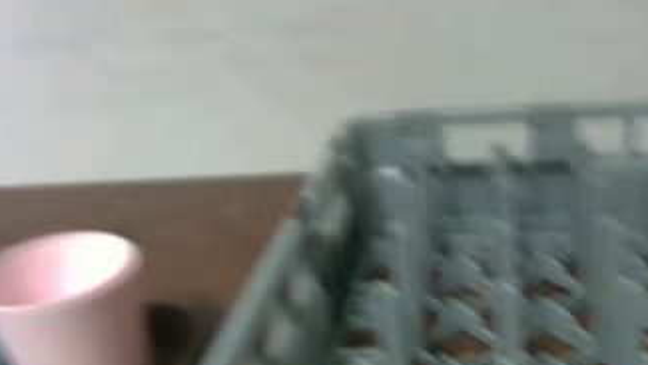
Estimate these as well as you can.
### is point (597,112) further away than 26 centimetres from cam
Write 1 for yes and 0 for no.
1

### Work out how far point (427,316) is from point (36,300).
approx. 21.8 centimetres

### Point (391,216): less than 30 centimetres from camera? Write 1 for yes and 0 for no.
0

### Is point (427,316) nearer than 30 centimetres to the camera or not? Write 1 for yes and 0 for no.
0

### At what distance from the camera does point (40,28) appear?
approx. 65.5 centimetres

